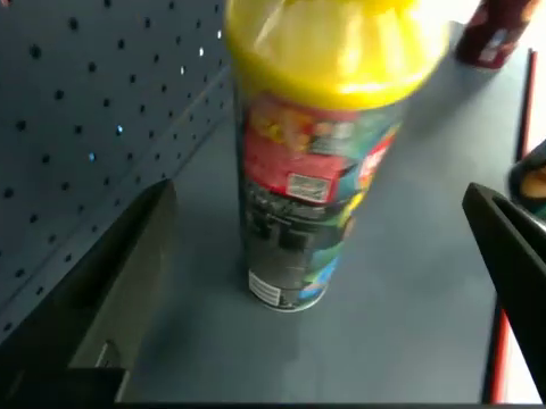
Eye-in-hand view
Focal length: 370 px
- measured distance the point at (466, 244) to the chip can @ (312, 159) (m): 0.241
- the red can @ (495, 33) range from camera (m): 0.403
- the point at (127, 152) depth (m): 0.269
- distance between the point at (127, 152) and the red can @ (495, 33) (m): 0.400
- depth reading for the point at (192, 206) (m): 0.326
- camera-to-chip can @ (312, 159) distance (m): 0.128
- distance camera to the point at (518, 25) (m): 0.390
